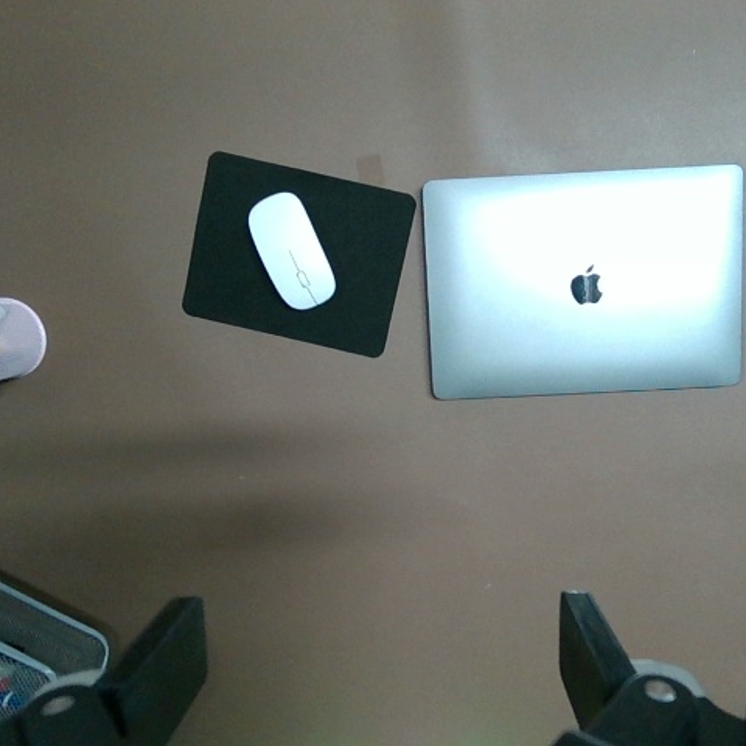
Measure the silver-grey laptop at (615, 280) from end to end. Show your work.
Actual size ≈ 30.2 cm
Opposite edges: (427, 290), (741, 274)
Size in the image = √((741 − 427)² + (290 − 274)²) = 314 px
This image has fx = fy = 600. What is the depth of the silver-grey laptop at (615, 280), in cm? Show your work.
Depth = focal length × actual size ÷ size in the image = 600 × 30.2 ÷ 314 = 57.7 cm
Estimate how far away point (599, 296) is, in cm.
58.2
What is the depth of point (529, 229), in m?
0.58
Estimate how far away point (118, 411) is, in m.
0.62
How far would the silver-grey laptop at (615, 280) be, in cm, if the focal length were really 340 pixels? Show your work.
Depth = focal length × actual size ÷ size in the image = 340 × 30.2 ÷ 314 = 32.7 cm
